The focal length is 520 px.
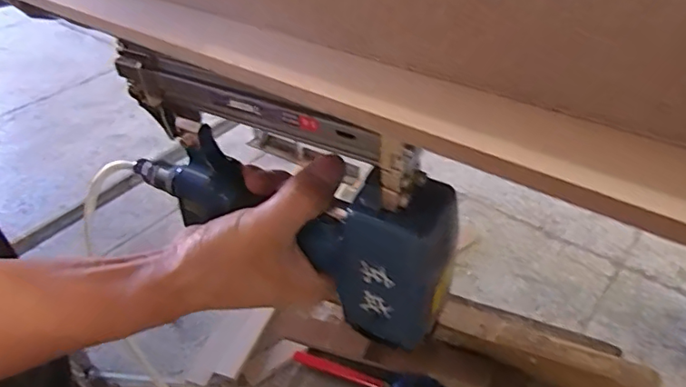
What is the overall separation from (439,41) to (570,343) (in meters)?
0.49

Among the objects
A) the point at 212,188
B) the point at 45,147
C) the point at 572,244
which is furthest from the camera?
the point at 45,147

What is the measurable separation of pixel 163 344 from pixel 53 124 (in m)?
1.23

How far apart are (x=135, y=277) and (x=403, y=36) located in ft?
0.72

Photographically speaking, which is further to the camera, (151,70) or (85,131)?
(85,131)

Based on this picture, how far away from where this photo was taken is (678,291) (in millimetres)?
1275

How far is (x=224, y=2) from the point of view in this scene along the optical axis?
0.28 m

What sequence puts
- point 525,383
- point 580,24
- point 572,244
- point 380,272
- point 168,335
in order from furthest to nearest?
point 572,244, point 168,335, point 525,383, point 380,272, point 580,24

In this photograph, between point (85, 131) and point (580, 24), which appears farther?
point (85, 131)

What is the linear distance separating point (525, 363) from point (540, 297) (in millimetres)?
754

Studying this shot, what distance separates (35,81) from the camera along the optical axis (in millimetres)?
2290

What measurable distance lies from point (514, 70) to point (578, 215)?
1401 millimetres

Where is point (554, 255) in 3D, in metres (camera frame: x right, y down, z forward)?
(0.565, 0.166, 1.379)

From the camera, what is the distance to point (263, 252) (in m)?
0.31

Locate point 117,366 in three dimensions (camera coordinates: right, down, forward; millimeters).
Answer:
(-521, 399, 1194)

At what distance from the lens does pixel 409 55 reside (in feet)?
0.71

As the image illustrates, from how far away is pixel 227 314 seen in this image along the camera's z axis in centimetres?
127.2

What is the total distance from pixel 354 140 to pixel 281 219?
75 mm

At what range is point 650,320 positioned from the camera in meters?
1.20

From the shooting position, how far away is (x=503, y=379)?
60.1cm

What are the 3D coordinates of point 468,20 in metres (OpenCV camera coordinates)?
(0.046, -0.064, 0.191)

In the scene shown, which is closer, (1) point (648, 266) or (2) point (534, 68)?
(2) point (534, 68)

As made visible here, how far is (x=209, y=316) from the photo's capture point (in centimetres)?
127.9
